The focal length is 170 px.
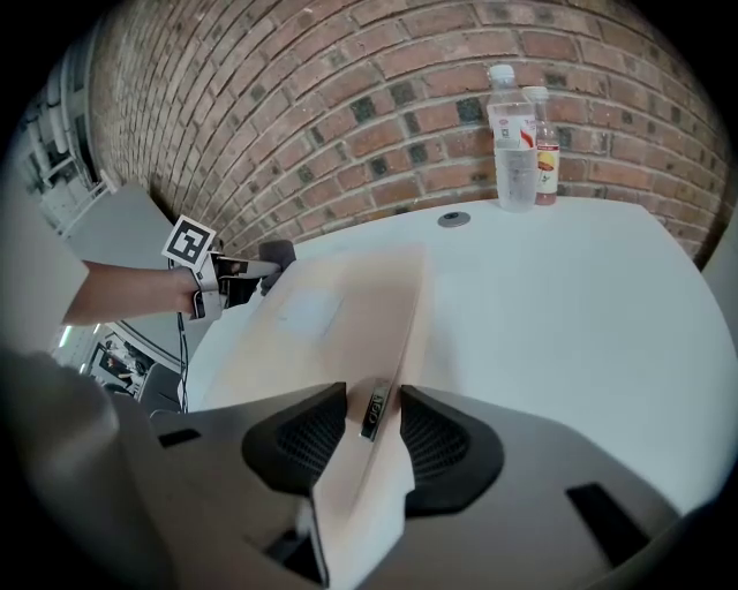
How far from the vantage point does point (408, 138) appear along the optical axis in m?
0.256

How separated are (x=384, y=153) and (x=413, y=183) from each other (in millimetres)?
86

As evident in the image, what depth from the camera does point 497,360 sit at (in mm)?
133

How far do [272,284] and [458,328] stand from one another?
29.5 centimetres

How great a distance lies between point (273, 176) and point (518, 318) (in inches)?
23.11

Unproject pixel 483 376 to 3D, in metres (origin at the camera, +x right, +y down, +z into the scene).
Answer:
(0.098, 0.068, 0.131)

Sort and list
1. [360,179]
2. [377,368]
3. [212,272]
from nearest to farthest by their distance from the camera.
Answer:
[377,368] < [212,272] < [360,179]

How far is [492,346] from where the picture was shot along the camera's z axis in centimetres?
14.2

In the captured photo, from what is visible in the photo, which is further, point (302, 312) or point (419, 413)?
point (302, 312)

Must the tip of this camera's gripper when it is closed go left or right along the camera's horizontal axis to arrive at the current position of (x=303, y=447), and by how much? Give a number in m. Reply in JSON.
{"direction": "left", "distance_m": 0.026}

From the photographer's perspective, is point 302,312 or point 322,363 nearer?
point 322,363

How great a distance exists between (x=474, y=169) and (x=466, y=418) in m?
0.399

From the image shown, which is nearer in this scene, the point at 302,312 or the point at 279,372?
the point at 279,372

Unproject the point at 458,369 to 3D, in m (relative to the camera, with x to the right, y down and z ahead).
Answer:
(0.079, 0.065, 0.145)

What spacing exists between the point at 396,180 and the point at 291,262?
27.8 cm

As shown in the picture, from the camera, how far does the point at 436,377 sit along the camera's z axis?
0.149 meters

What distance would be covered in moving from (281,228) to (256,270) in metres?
0.343

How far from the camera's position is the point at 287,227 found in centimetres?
51.3

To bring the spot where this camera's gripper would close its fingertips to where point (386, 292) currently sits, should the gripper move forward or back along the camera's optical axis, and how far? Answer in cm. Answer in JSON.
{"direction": "forward", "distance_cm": 3.6}

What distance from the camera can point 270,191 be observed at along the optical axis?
16.31 inches

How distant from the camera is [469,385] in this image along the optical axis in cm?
13.2

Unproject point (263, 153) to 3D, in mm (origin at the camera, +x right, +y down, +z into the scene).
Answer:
(-276, -370, 321)

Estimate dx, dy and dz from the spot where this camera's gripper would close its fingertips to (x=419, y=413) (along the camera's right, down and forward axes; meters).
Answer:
(0.033, 0.011, -0.021)

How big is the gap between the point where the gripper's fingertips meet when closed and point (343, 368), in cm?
2.4

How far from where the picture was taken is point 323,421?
0.084 m

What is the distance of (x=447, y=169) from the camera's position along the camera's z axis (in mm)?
283

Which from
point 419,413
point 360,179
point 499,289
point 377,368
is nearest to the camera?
point 419,413
